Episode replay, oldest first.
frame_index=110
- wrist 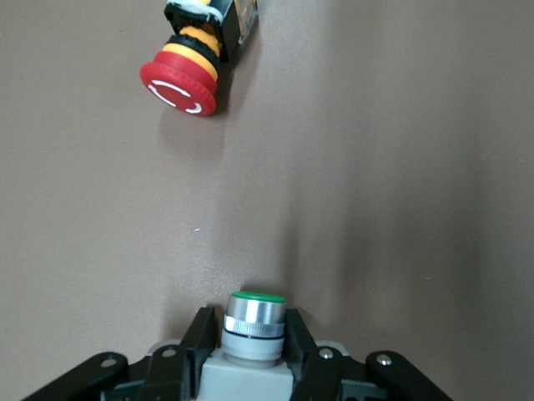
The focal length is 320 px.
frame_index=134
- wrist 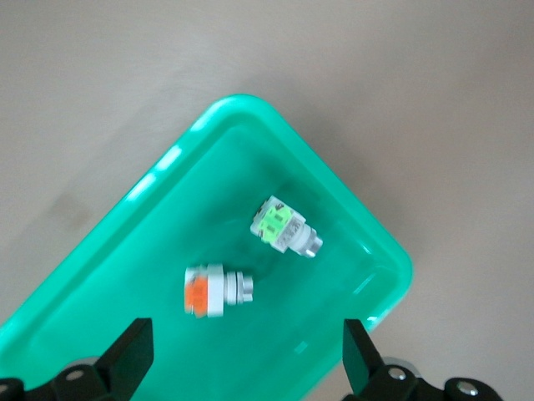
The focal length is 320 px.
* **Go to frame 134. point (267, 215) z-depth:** 29 cm.
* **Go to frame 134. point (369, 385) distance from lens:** 10 cm.
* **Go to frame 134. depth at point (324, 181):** 29 cm.
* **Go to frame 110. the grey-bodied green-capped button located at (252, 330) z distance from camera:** 13 cm.
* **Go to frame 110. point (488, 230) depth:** 16 cm.
